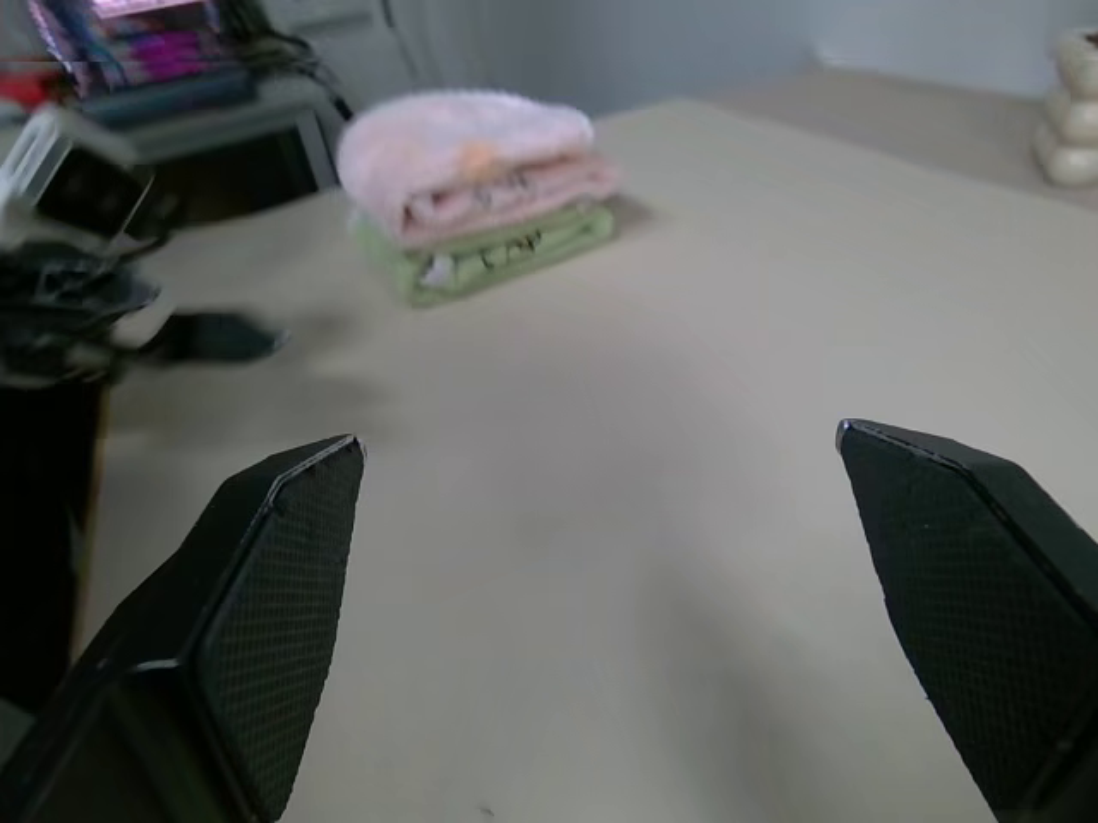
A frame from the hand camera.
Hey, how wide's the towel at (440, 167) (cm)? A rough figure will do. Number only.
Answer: 16
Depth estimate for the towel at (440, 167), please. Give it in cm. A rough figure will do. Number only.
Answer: 40
